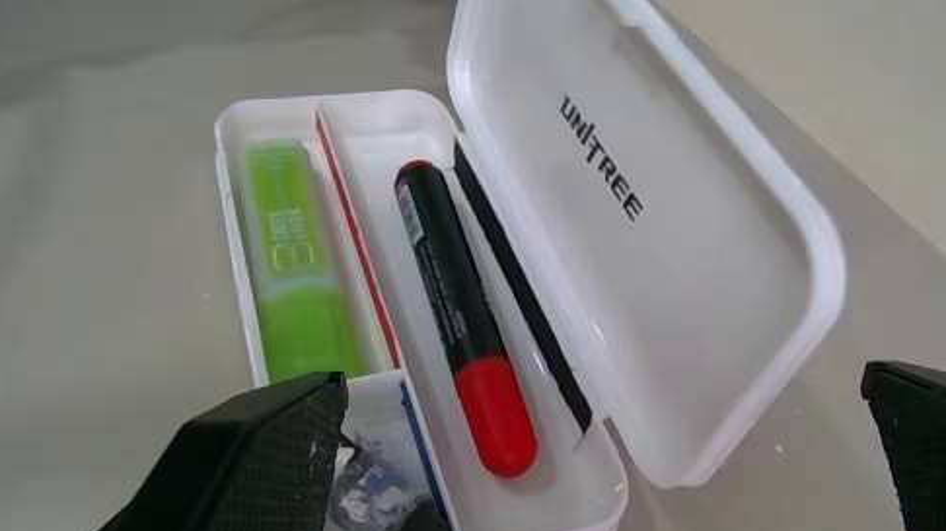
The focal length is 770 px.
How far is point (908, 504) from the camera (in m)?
0.09
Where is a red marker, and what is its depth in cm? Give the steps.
Pixel: (456, 304)
Opposite edges: (439, 328), (491, 311)
Size in pixels = √((491 - 439)² + (328 - 311)²) = 55 px
Actual size ≈ 1.7 cm
Distance = focal length · actual size / size in pixels = 770 · 1.7 / 55 = 23.8 cm
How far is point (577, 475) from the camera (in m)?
0.23
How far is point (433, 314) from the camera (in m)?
0.26
